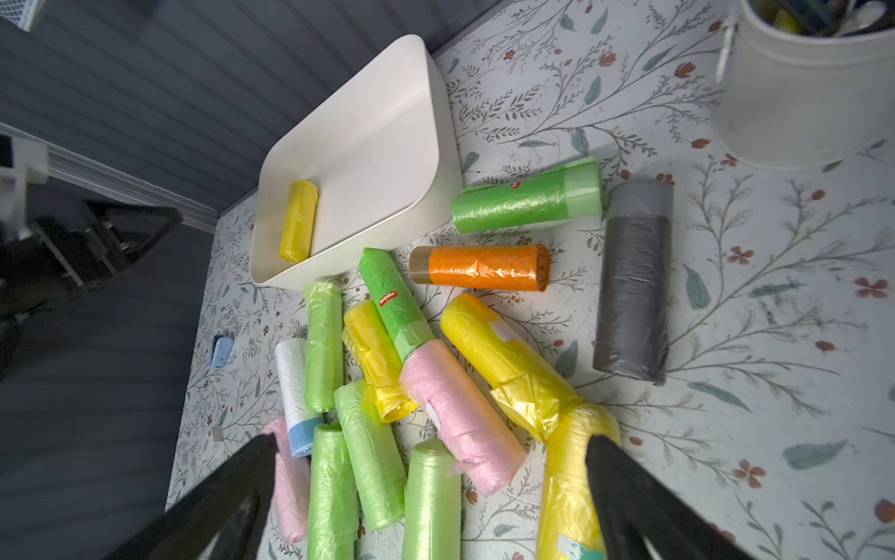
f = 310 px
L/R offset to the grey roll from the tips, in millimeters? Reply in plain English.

The side offset from the fingertips to the grey roll works out to 151 millimeters right.

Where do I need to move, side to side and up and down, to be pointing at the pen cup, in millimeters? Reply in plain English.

Lining up the fingers on the pen cup means moving them 214 millimeters right and 92 millimeters up.

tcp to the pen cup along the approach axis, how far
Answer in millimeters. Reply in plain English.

In the gripper's forward direction, the gap from the tips to the pen cup measures 147 millimeters.

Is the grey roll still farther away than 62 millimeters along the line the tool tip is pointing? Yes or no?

yes

